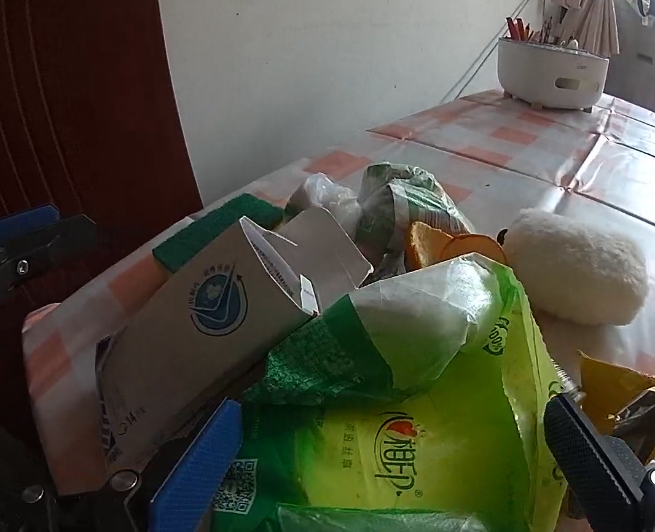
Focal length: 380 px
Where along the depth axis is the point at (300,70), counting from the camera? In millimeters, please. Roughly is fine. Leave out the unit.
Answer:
613
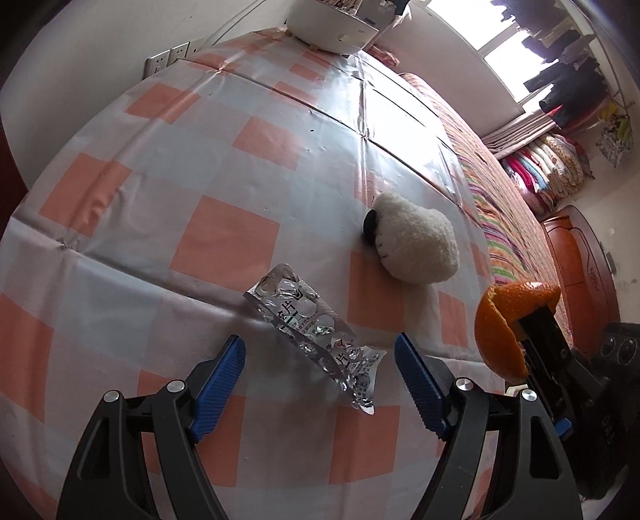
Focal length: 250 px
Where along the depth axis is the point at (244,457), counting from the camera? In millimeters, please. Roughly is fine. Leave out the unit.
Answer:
97
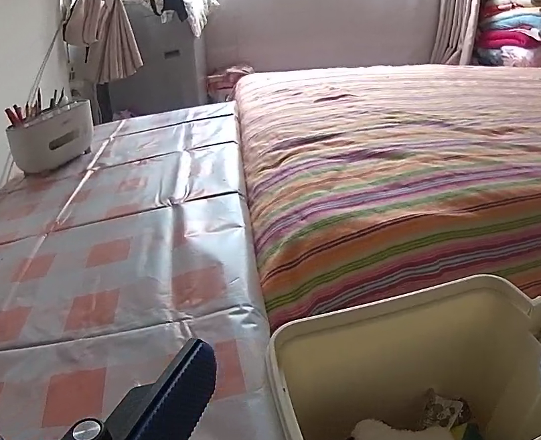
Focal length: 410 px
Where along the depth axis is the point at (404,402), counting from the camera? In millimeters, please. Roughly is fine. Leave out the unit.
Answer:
354
